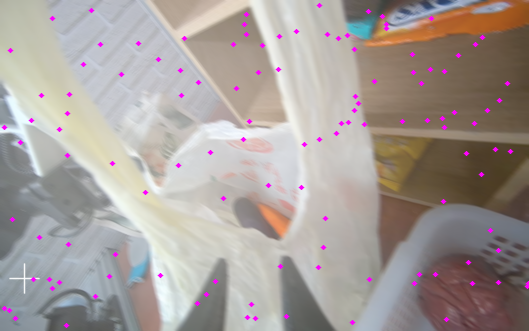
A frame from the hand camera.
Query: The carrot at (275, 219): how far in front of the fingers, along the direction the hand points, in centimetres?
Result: 19.6
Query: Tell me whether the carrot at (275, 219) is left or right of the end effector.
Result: right
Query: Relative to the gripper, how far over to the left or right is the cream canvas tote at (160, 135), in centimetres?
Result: left 17.4
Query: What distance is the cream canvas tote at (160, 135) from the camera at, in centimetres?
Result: 35.9
